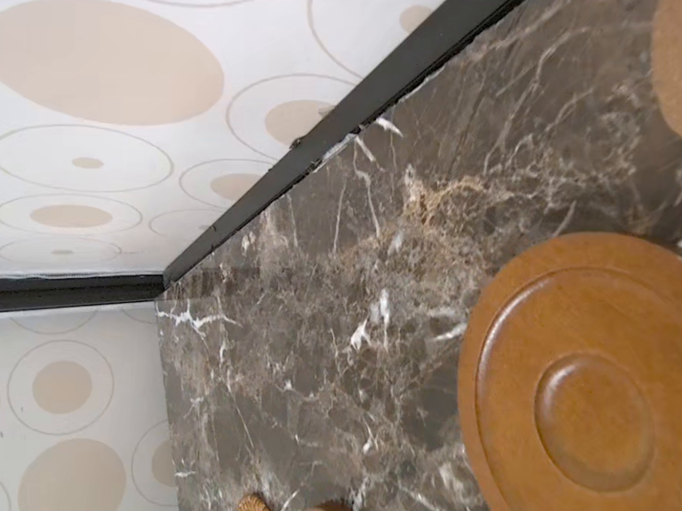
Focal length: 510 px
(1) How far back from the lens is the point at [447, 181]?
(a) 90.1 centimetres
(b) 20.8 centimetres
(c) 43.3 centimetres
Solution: b
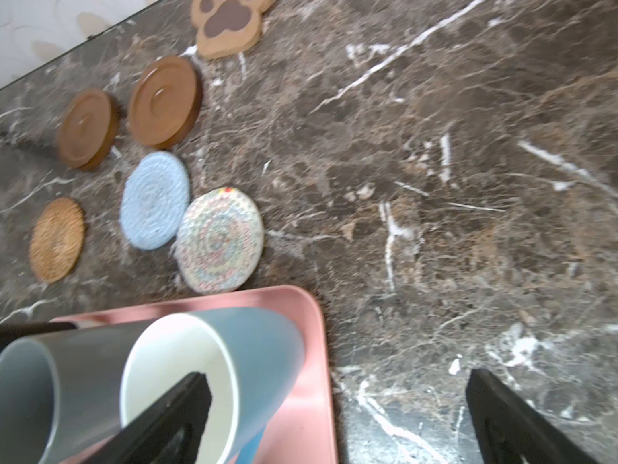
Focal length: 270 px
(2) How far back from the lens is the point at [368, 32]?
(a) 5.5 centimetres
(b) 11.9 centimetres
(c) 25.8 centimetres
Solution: c
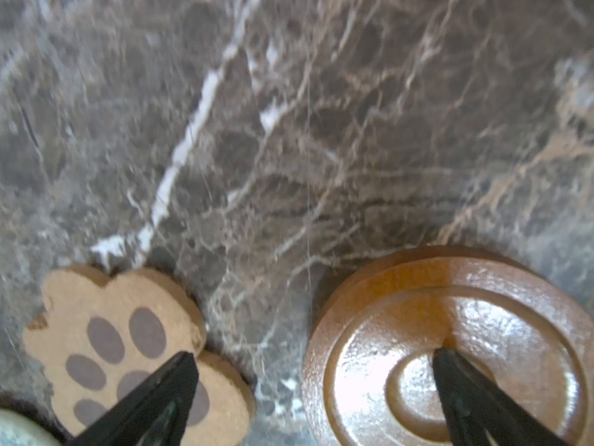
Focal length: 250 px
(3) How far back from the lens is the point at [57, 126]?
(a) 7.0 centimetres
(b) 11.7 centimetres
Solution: b
